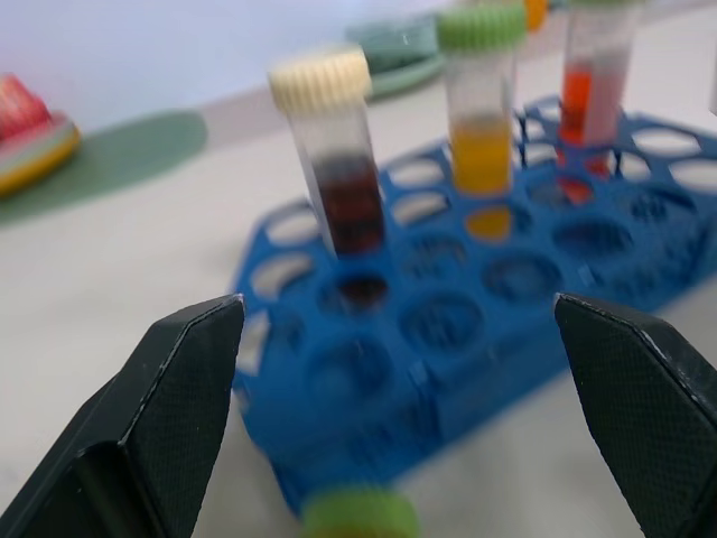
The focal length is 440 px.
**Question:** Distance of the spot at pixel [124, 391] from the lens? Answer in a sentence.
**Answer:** The estimated depth of the spot at pixel [124, 391] from the camera is 6.2 centimeters.

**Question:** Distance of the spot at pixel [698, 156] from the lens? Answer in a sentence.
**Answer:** The estimated depth of the spot at pixel [698, 156] from the camera is 19.7 centimeters.

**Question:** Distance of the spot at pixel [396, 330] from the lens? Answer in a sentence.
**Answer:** The estimated depth of the spot at pixel [396, 330] from the camera is 15.0 centimeters.

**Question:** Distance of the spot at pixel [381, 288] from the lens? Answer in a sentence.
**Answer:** The estimated depth of the spot at pixel [381, 288] from the camera is 17.7 centimeters.

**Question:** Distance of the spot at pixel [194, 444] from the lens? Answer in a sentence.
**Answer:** The estimated depth of the spot at pixel [194, 444] from the camera is 7.3 centimeters.

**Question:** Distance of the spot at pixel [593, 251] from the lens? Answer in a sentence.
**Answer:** The estimated depth of the spot at pixel [593, 251] from the camera is 17.7 centimeters.

